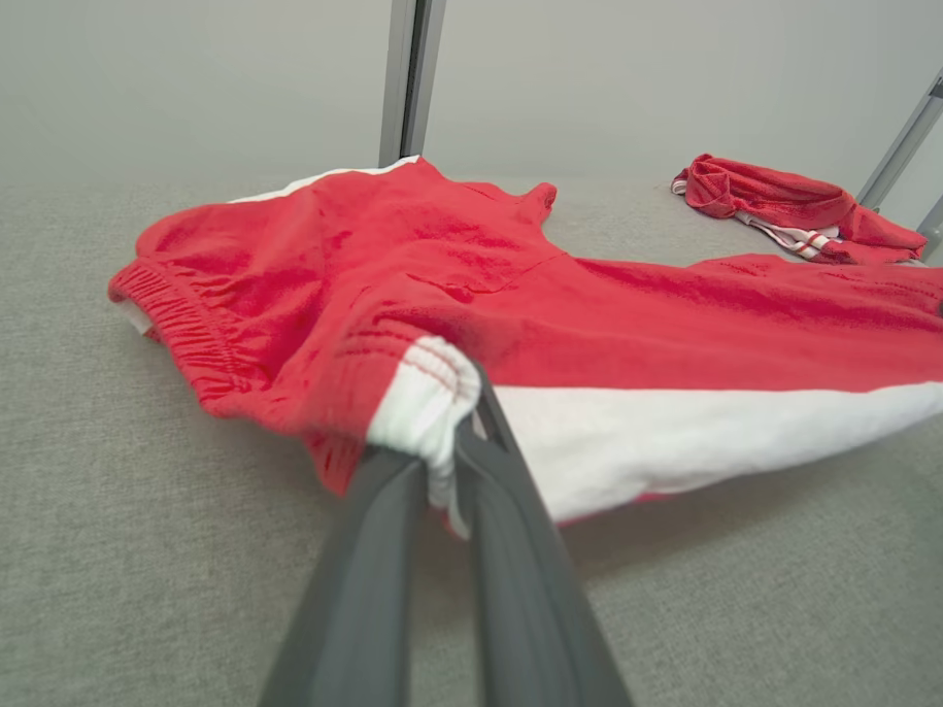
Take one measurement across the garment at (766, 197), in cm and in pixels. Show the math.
Real span ≈ 20.4 cm
Edge pixels: (691, 164), (905, 259)
Apparent span = √((905 - 691)² + (259 - 164)²) = 234 px
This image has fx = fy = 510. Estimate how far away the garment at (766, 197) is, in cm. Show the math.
Depth = focal length × real span / apparent span = 510 × 20.4 / 234 = 44.5 cm
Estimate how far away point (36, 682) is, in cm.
12.9
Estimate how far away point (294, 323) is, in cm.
20.2
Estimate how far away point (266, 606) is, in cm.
15.3
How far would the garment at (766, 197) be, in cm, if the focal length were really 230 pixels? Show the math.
Depth = focal length × real span / apparent span = 230 × 20.4 / 234 = 20.1 cm
